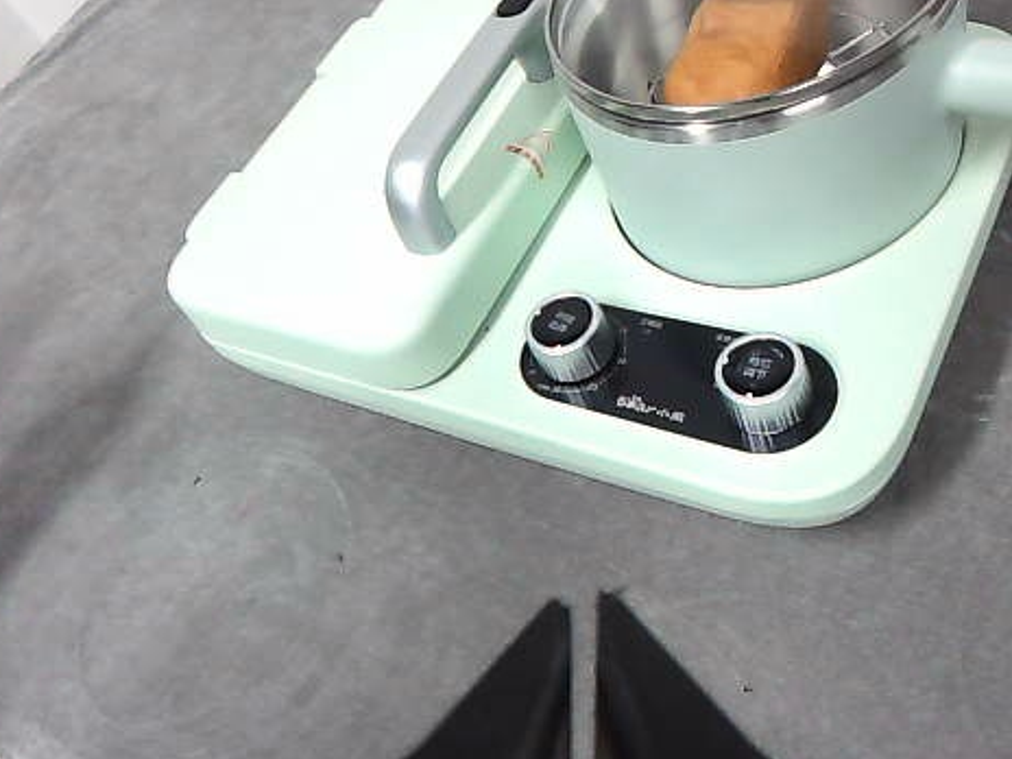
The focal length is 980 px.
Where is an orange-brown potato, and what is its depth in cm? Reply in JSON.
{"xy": [757, 38], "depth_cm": 36.2}
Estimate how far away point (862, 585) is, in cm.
37.5
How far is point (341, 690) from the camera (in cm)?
42.1
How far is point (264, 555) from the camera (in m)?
0.476
